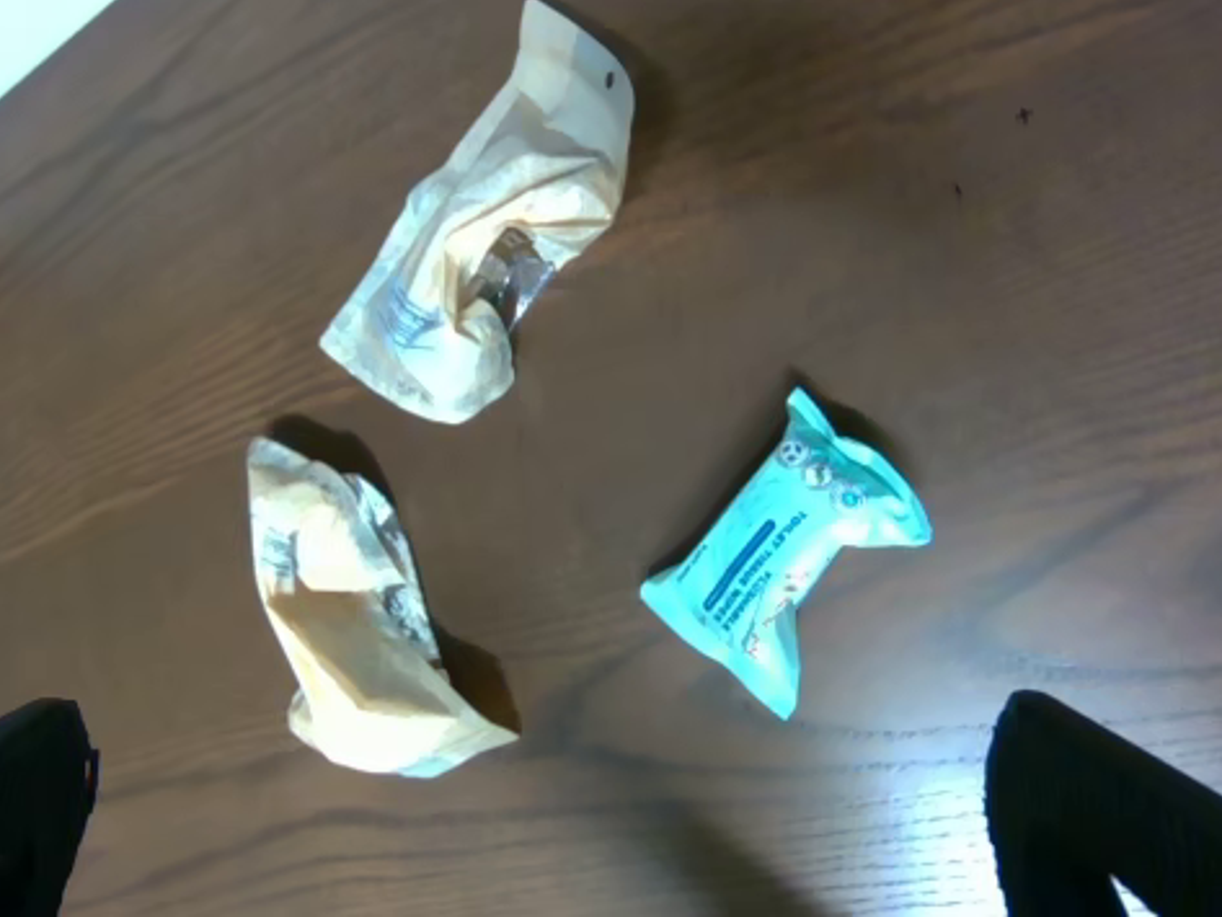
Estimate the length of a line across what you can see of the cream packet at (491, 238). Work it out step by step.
Real size ≈ 20.3 cm
Edge pixels: (393, 399), (605, 53)
Size in the image = √((605 - 393)² + (399 - 53)²) = 406 px
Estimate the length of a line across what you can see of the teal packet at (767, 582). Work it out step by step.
Real size ≈ 11.0 cm
Edge pixels: (711, 654), (872, 452)
Size in the image = √((872 - 711)² + (654 - 452)²) = 258 px
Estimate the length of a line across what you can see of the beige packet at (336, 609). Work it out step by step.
Real size ≈ 20.9 cm
Edge pixels: (249, 450), (427, 776)
Size in the image = √((427 - 249)² + (776 - 450)²) = 371 px
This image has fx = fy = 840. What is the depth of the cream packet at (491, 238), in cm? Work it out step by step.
Depth = focal length · real size / size in the image = 840 · 20.3 / 406 = 42.0 cm
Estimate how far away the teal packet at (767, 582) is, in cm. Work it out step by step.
Depth = focal length · real size / size in the image = 840 · 11.0 / 258 = 35.8 cm
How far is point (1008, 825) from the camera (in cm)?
9.0
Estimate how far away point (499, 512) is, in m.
0.459
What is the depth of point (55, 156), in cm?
63.1
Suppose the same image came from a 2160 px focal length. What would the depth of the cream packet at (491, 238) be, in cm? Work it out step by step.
Depth = focal length · real size / size in the image = 2160 · 20.3 / 406 = 108.0 cm
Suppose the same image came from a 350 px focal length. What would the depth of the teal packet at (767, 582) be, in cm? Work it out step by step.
Depth = focal length · real size / size in the image = 350 · 11.0 / 258 = 14.9 cm
